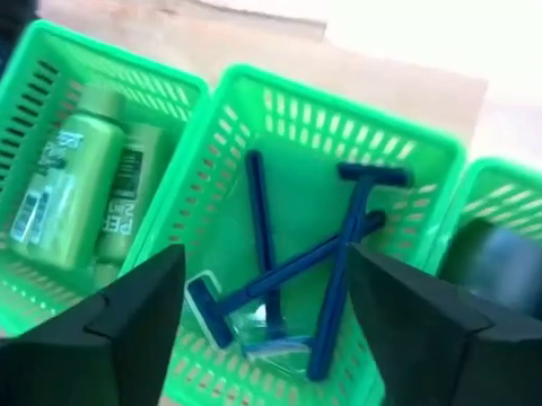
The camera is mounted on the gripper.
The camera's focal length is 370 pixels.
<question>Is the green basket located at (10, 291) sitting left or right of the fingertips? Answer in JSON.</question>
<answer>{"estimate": "left"}</answer>
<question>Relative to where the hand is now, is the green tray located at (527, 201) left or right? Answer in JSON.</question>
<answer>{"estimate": "right"}</answer>
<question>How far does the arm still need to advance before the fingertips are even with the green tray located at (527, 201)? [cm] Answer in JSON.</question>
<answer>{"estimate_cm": 4.8}</answer>
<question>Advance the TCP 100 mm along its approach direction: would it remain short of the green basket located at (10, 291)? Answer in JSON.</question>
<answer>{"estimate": false}</answer>
